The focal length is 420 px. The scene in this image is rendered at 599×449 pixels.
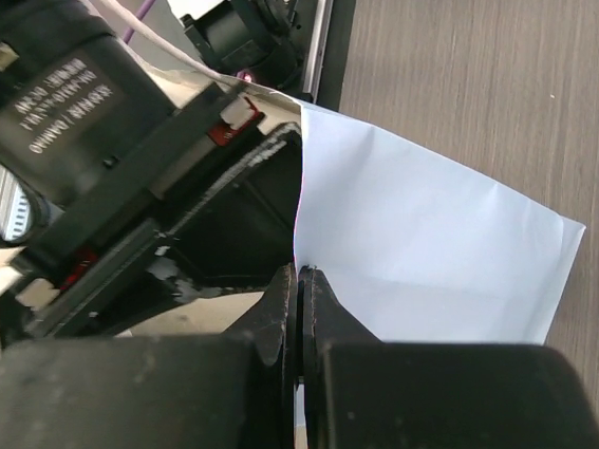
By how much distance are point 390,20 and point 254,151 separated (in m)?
0.406

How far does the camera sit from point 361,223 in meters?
0.166

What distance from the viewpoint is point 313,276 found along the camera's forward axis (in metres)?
0.133

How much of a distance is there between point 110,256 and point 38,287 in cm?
2.2

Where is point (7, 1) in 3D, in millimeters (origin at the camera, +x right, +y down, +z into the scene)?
(-84, -65, 122)

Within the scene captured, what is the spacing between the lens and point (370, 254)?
172mm

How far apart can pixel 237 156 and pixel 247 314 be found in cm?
6.7

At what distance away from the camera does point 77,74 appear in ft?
0.422

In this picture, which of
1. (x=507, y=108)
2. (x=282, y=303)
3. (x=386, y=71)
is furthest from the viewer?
(x=386, y=71)

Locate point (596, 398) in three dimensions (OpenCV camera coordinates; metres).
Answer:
(0.254, 0.149, 0.341)

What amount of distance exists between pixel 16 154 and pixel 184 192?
0.052m

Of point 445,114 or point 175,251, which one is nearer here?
point 175,251

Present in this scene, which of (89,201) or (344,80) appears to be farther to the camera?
(344,80)

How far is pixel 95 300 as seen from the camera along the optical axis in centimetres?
12.5

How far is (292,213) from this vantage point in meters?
0.155

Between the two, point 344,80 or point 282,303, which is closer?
point 282,303

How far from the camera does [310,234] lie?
14.9cm

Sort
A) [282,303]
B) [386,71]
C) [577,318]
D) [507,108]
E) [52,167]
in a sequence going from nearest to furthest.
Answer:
1. [282,303]
2. [52,167]
3. [577,318]
4. [507,108]
5. [386,71]

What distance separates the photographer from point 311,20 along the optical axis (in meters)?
0.500

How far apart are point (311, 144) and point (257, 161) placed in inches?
0.76

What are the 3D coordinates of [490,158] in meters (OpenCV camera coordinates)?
(0.189, -0.065, 0.403)

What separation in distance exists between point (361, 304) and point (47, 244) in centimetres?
11.6

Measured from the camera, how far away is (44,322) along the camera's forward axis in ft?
0.399
